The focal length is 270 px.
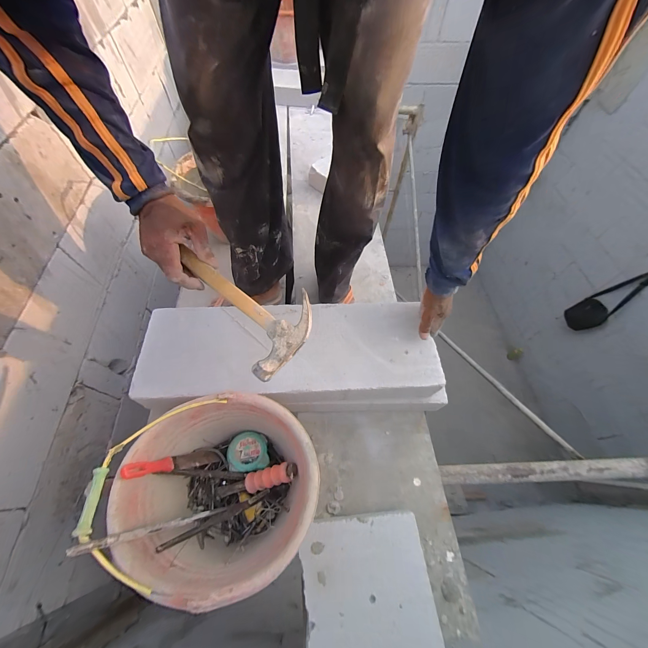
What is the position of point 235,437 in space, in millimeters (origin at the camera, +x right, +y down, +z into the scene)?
(-182, 233, 564)

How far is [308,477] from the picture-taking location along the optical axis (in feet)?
1.373

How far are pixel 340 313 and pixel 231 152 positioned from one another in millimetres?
357

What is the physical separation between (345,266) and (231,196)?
0.912 feet

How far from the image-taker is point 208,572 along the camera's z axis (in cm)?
38.7

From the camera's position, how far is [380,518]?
48.5cm

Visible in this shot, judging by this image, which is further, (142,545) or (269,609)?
(269,609)

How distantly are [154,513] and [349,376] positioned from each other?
394 mm

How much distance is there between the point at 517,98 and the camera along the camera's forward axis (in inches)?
7.39

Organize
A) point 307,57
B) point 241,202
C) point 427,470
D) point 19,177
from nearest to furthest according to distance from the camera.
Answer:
1. point 307,57
2. point 241,202
3. point 427,470
4. point 19,177

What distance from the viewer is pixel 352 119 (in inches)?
14.98

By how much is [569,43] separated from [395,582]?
64.8 cm

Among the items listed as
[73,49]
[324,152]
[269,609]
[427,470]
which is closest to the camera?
[73,49]

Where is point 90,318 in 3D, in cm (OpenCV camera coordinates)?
(-73.4, -1.6, 85.8)

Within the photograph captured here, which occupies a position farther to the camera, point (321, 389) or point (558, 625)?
point (558, 625)

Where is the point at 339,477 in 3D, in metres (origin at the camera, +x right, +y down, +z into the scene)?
(0.033, 0.327, 0.582)

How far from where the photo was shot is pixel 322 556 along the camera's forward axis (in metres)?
0.457

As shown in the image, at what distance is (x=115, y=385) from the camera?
94.2 cm

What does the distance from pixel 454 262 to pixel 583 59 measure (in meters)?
0.247

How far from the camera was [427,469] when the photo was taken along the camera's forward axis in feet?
1.953

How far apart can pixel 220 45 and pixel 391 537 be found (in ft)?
2.553

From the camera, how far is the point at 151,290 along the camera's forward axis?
118.8 cm

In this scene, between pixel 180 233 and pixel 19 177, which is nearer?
pixel 180 233
